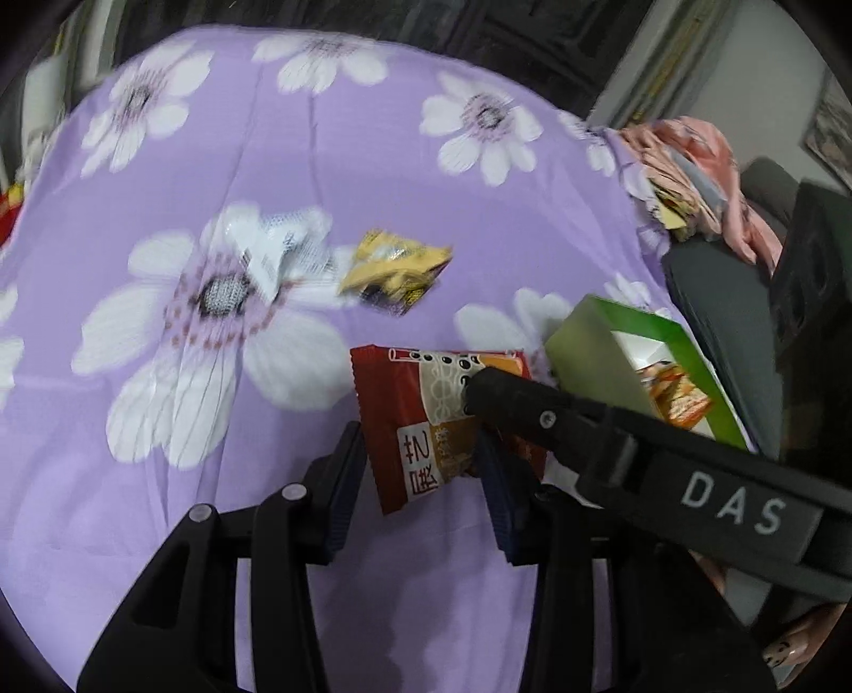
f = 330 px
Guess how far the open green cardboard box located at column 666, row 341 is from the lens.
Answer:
13.1 in
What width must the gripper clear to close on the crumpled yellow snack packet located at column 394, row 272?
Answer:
2.6 in
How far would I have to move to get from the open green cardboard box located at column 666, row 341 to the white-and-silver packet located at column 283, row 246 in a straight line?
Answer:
16.8 in
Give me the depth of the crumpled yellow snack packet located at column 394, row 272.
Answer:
8.6 in
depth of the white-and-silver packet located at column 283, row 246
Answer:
8.0 in
